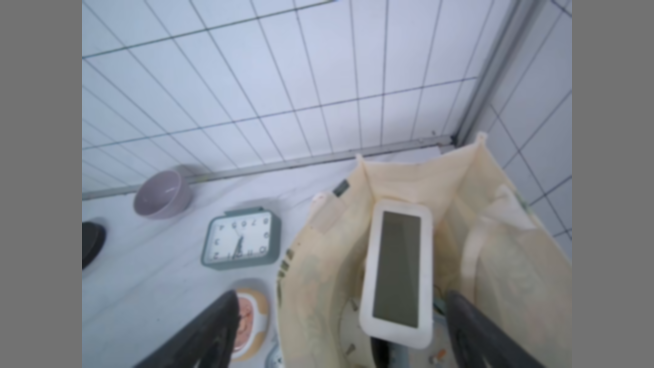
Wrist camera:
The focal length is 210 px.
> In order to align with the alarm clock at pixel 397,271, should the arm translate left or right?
Relative to the end effector, the alarm clock at pixel 397,271 falls on the right.
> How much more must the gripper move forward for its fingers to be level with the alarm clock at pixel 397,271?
To be level with the alarm clock at pixel 397,271, the gripper must still advance 9.5 cm.
